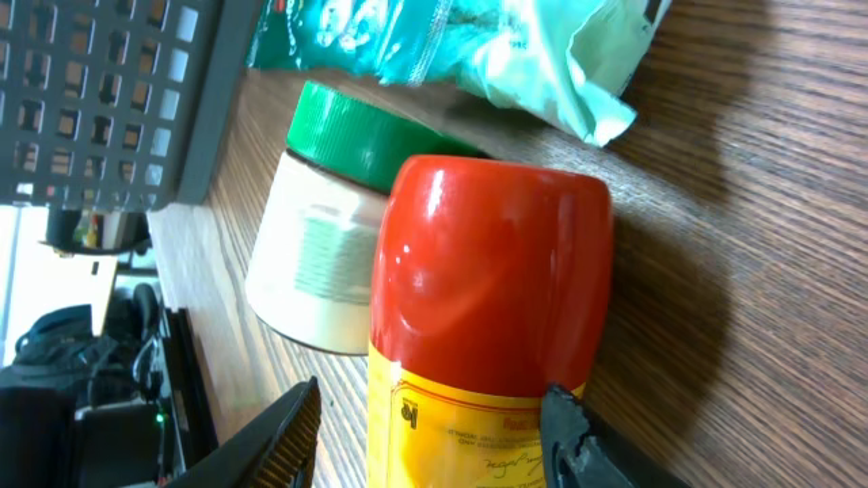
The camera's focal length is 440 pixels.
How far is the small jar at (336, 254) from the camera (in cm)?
14.1
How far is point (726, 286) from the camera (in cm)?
10.6
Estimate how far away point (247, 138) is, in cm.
38.5
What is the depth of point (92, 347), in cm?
206.4
